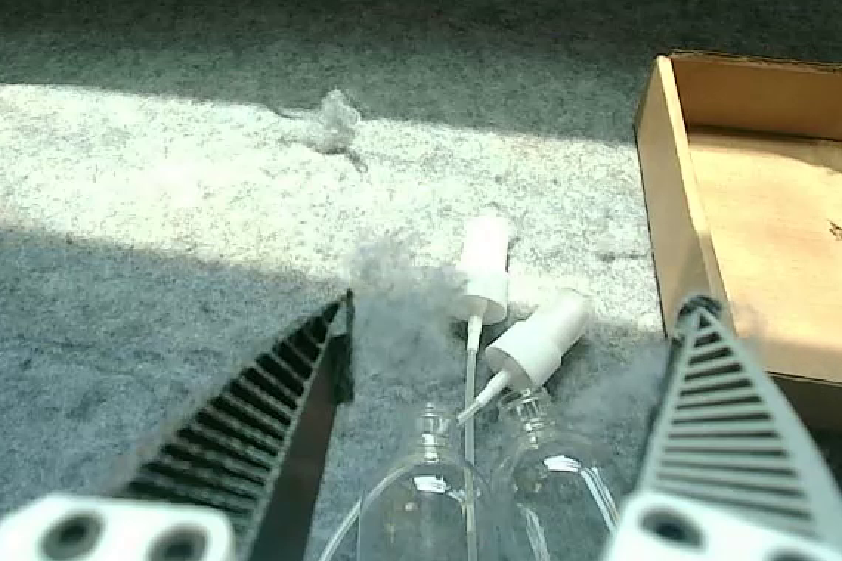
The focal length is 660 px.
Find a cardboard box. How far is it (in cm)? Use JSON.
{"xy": [742, 136], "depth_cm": 31.9}
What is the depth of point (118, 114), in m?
0.33
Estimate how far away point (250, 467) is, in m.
0.09
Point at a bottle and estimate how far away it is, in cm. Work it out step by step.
Position in the image: (551, 487)
Opposite edges: (492, 480), (612, 480)
Size in pixels = 612 - 492 = 120 px
Real size: about 3.8 cm
Distance from the camera = focal length * real size / size in pixels = 660 * 3.8 / 120 = 20.9 cm
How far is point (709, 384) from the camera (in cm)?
9.7
